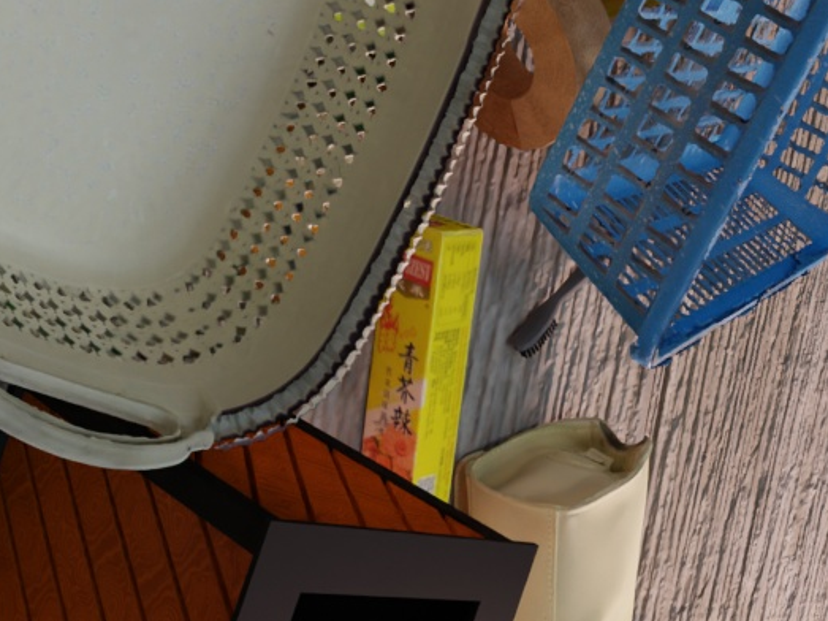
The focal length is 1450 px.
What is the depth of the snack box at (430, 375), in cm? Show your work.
Endpoints: (438, 217), (403, 478)
Actual span: about 12.9 cm
Span in pixels = sqrt((438 - 403)^2 + (478 - 217)^2) = 263 px
Distance = focal length * actual span / span in pixels = 1450 * 12.9 / 263 = 71.1 cm
